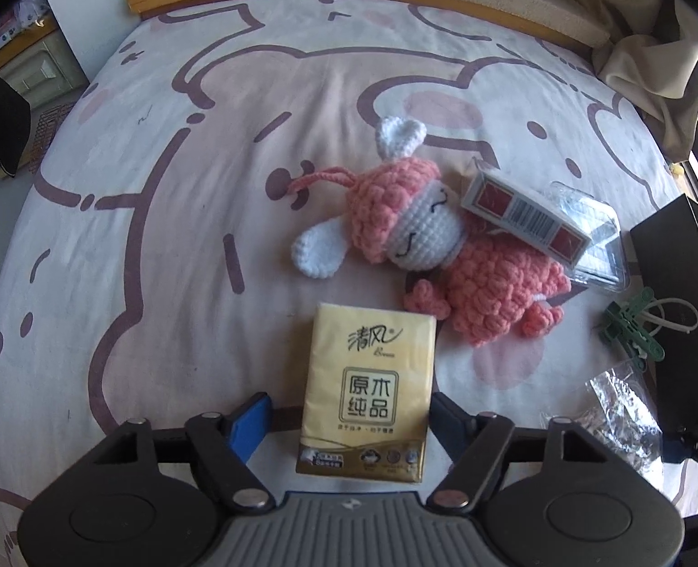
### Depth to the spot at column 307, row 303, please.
Close to 6.7in.

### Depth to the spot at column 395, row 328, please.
Close to 5.3in.

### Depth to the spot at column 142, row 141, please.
Close to 8.0in.

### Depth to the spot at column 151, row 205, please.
Close to 7.3in.

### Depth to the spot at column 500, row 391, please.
Close to 6.3in.

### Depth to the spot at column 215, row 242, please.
Close to 7.0in.

